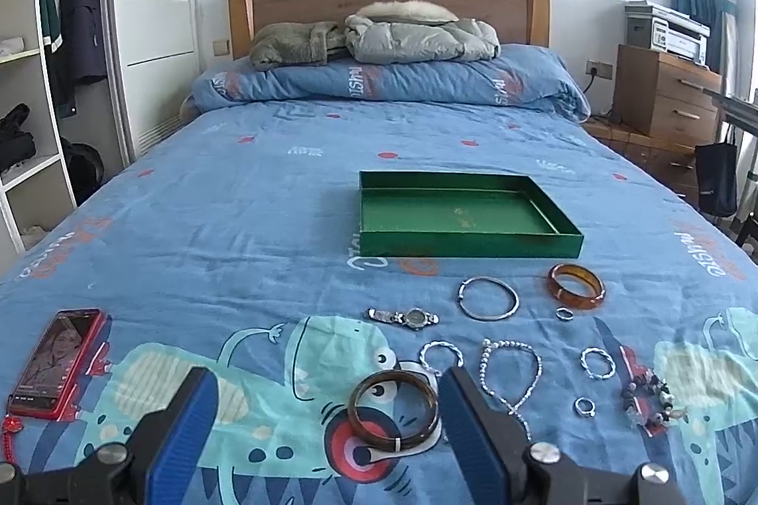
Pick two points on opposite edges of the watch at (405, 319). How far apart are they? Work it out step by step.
Actual size ≈ 7.1 cm
Endpoints: (369, 319), (438, 319)
Apparent size = 438 - 369 = 69 px
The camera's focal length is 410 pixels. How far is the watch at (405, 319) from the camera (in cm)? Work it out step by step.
Depth = focal length × actual size / apparent size = 410 × 7.1 / 69 = 42.2 cm
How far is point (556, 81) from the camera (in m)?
1.280
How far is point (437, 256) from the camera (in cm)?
48.4
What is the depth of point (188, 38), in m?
1.753
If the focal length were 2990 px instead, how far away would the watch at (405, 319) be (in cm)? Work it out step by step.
Depth = focal length × actual size / apparent size = 2990 × 7.1 / 69 = 307.7 cm
